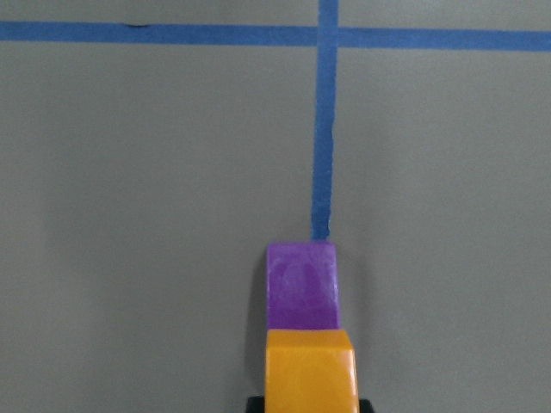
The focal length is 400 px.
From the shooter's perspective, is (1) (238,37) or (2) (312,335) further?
(1) (238,37)

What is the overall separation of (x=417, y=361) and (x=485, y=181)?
0.314 feet

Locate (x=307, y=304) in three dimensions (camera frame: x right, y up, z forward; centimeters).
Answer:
(1.4, -4.4, 17.5)

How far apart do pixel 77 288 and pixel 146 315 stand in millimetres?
38

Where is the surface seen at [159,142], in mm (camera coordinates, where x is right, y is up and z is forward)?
(-59, 32, 202)

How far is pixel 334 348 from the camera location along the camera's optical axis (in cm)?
14.0

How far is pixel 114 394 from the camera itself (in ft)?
0.67

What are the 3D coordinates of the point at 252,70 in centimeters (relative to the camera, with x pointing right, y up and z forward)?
(-1.2, 6.8, 20.0)

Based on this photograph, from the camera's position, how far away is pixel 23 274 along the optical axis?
205 mm

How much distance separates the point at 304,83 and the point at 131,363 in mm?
167

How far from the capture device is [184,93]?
0.660 feet

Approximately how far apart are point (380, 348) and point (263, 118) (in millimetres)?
130

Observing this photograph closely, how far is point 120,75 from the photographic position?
20.2 cm

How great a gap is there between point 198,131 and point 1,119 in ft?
0.34

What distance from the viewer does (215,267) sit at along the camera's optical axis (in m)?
0.20

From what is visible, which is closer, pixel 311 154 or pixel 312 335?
pixel 312 335

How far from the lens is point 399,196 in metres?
0.20

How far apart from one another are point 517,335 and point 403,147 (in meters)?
0.11

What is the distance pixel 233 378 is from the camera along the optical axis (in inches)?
7.97

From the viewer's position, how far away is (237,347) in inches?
7.96
